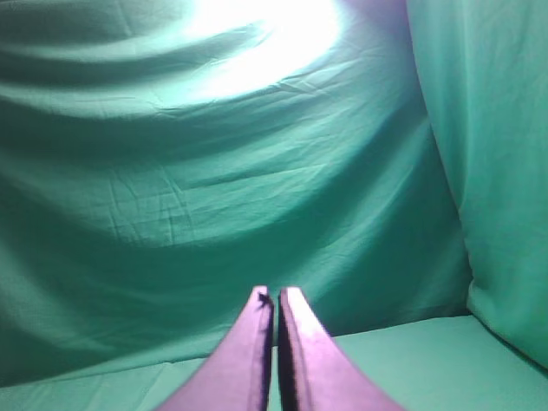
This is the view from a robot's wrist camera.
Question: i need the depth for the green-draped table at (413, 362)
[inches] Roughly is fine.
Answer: 20 in

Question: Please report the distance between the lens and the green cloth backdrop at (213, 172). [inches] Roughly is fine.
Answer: 23 in

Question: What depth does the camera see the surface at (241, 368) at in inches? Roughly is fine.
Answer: 3 in

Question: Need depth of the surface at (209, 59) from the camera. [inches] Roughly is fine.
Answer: 23 in

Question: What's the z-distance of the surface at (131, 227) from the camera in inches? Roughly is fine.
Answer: 24 in

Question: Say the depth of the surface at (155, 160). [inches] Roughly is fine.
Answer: 24 in

